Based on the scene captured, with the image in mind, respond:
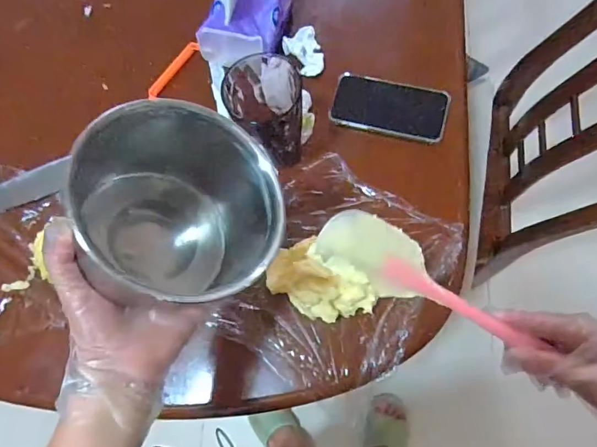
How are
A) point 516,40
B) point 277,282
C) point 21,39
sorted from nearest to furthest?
point 277,282 → point 21,39 → point 516,40

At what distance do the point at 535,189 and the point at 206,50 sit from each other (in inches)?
37.43

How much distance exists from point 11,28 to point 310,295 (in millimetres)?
616

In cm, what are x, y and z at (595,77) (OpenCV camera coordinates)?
(44.7, -21.9, 64.7)

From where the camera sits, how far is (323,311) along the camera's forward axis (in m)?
0.484

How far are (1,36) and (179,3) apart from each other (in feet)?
0.982

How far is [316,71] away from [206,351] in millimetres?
399

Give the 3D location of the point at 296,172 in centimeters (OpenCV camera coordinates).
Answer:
(-0.3, -6.7, 56.1)

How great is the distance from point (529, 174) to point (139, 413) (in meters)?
0.765

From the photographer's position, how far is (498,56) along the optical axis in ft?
5.217

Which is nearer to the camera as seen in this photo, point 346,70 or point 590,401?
point 590,401

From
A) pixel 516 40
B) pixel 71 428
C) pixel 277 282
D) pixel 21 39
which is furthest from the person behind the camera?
pixel 516 40

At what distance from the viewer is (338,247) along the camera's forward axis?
0.322 meters

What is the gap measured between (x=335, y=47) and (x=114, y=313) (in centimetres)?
46.8

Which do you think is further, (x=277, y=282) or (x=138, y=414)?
(x=277, y=282)

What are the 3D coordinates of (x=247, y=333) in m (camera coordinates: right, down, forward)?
(-0.061, 0.132, 0.514)

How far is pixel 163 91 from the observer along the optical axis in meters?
0.614

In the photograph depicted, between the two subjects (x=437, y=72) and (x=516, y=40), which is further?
(x=516, y=40)

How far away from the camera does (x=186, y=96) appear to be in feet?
2.077

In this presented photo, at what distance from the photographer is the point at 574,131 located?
670 mm

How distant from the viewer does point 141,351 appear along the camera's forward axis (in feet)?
1.039

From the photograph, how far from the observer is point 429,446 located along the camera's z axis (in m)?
1.019

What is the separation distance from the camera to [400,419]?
3.528 feet
